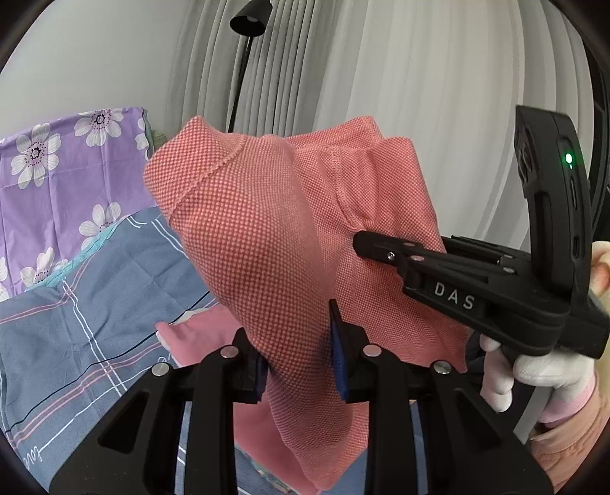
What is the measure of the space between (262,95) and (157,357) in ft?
3.055

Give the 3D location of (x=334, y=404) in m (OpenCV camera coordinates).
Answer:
(0.016, 0.080, 0.100)

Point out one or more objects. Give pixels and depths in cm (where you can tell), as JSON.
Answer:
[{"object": "blue plaid bedsheet", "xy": [76, 328]}, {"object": "purple flowered pillow", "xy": [57, 160]}, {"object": "coral-pink knit garment", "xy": [259, 235], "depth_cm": 7.9}]

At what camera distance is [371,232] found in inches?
5.77

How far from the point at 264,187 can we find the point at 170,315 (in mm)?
401

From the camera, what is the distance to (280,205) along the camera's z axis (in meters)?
0.096

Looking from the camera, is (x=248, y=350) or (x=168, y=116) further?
(x=168, y=116)

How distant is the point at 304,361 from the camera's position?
0.293 ft

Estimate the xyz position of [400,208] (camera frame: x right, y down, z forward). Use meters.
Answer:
(0.063, -0.025, 0.139)

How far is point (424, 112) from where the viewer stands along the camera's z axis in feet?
1.977

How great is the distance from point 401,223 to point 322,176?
0.202 feet

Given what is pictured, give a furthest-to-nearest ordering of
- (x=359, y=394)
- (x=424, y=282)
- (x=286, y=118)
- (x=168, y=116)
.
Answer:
(x=168, y=116), (x=286, y=118), (x=424, y=282), (x=359, y=394)

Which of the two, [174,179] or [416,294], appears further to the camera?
[416,294]

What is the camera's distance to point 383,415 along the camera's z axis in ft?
0.156

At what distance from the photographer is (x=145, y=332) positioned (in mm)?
335

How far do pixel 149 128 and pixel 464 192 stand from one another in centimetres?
131.9

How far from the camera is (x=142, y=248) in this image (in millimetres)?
474

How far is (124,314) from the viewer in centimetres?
35.5
